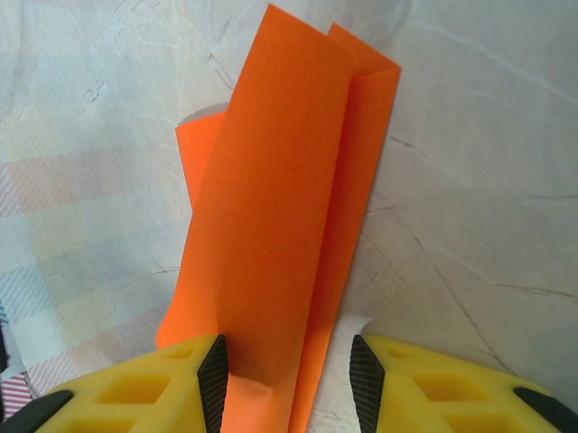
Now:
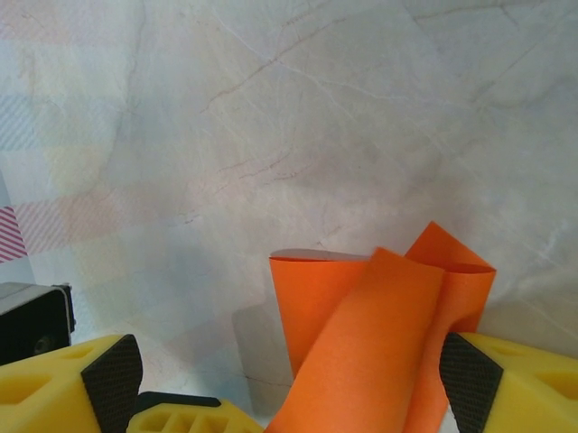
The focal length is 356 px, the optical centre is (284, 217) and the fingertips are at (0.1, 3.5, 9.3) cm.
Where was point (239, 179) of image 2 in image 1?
[133, 11]
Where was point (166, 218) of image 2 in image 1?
[76, 105]
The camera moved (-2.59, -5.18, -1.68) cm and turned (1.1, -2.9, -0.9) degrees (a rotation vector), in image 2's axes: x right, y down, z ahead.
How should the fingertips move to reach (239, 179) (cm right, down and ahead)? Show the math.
Same point in image 1: (133, 11)
Lens distortion: small
With the camera's turn undone = (133, 11) rotated by (-1.1, 2.9, 0.9) degrees = (158, 22)
Parallax in y = 22 - 179 = -157 px
Pixels from centre = 22 - 217 = -195 px
Depth = (focal length × move down - pixels from centre × move ahead) / parallax = (356 × (-5.18) - (-195) × (-1.68)) / (-157) = (-1844.08 - 327.6) / (-157) = -2171.68 / (-157) = 13.8 cm
Right of the camera = (x - centre x) × depth / focal length = (239 - 284) × 13.8 / 356 = -1.7 cm
Down from the camera = (y - centre y) × depth / focal length = (179 - 217) × 13.8 / 356 = -1.5 cm
From the fingertips = (right, down, depth) - fingertips = (-1.7, -1.5, 13.8) - (0.1, 3.5, 9.3) = (-1.8, -5.0, 4.5) cm
Would closing now pinch that exact spot? no
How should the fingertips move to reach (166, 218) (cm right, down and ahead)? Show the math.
Same point in image 1: (76, 105)
Lens distortion: small
With the camera's turn undone = (76, 105) rotated by (-1.1, 2.9, 0.9) degrees = (102, 112)
Parallax in y = 112 - 218 = -106 px
Pixels from centre = 112 - 217 = -105 px
Depth = (focal length × move down - pixels from centre × move ahead) / parallax = (356 × (-5.18) - (-105) × (-1.68)) / (-106) = (-1844.08 - 176.4) / (-106) = -2020.48 / (-106) = 19.1 cm
Right of the camera = (x - centre x) × depth / focal length = (166 - 284) × 19.1 / 356 = -6.3 cm
Down from the camera = (y - centre y) × depth / focal length = (218 - 217) × 19.1 / 356 = 0.1 cm
From the fingertips = (right, down, depth) - fingertips = (-6.3, 0.1, 19.1) - (0.1, 3.5, 9.3) = (-6.4, -3.4, 9.8) cm
Would closing now pinch that exact spot? no
